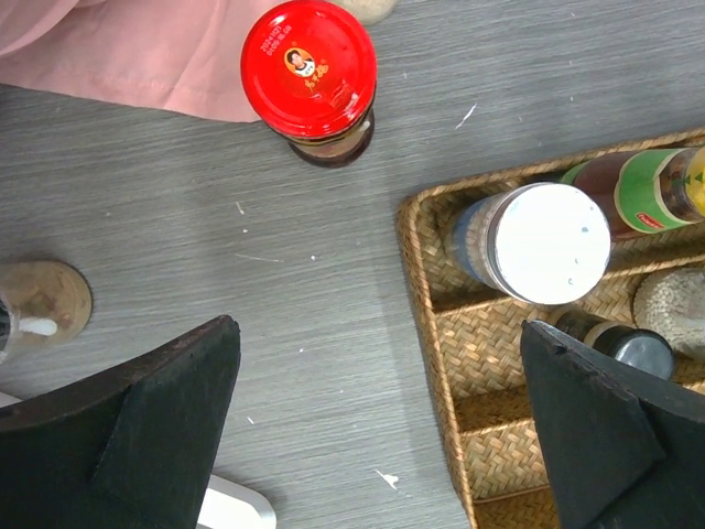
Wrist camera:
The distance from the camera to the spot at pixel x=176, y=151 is 372 millimetres.
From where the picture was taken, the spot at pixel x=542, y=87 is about 357 millimetres away.
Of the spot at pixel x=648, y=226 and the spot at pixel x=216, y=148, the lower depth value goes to the spot at pixel x=648, y=226.
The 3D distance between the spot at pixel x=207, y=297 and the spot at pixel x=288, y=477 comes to 159 millimetres.
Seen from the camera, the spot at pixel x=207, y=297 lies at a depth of 378 millimetres.
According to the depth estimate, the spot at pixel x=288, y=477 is 386 millimetres from the camera.
